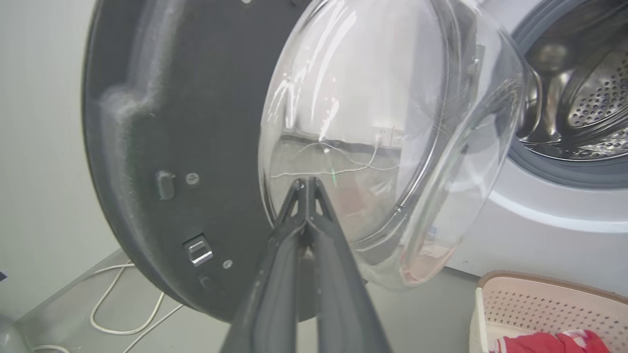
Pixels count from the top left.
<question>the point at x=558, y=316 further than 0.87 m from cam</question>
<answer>no</answer>
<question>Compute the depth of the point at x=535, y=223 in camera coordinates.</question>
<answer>0.451 m</answer>
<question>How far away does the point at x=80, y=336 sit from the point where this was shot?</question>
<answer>0.604 m</answer>
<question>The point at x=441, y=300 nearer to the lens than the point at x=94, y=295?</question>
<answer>yes</answer>
